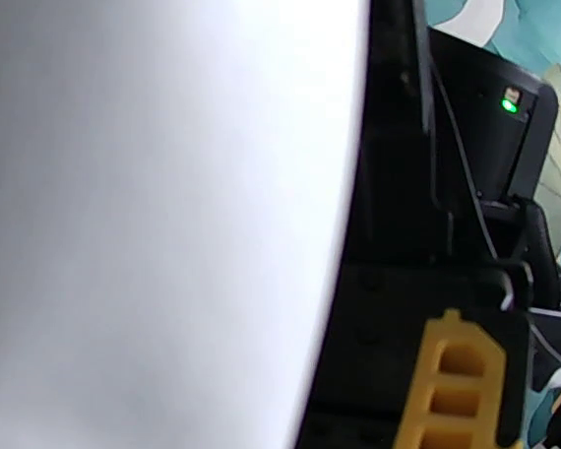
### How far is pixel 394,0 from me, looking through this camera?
Somewhere near 14.0 cm.

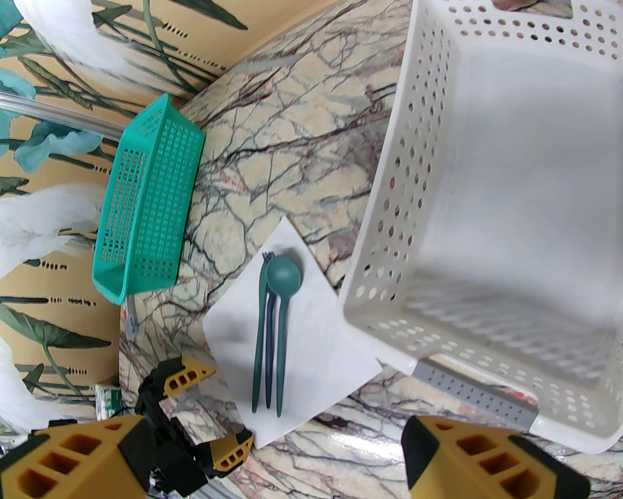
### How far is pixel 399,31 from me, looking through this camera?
Somewhere near 28.7 cm.

